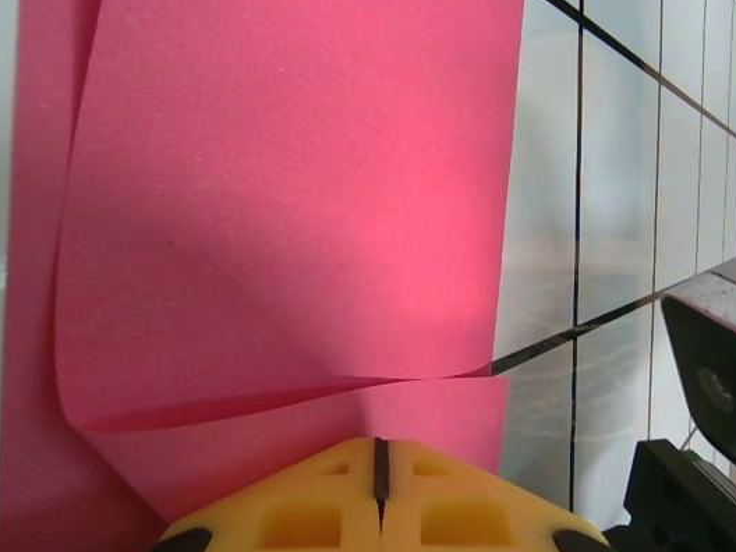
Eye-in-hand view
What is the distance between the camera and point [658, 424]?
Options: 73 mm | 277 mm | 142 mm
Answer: 277 mm
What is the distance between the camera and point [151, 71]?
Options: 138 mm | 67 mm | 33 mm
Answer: 67 mm
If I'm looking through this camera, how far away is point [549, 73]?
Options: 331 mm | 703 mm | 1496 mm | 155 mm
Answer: 155 mm
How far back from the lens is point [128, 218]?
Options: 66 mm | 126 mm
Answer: 66 mm
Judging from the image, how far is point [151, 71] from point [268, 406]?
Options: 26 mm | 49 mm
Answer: 49 mm
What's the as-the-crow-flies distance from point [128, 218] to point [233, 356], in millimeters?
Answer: 24 mm
